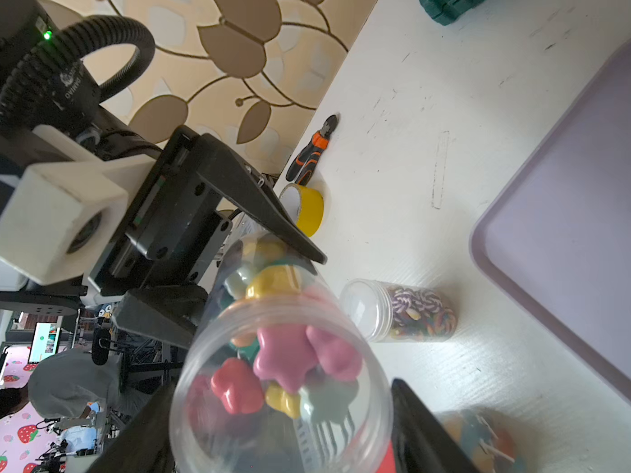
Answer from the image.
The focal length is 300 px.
(1) Scanning the gripper right-to-left across the camera view, does it line up with the lid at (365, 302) after or before crossing where it is now?
Solution: before
(2) If the gripper shifted slightly left, as seen from its camera, would its distance to the lid become larger or smaller?
Solution: larger
(3) Moving sideways at a steady speed, the lilac tray at (584, 242) would exit the picture quickest by heading which way, left or right?
Solution: right
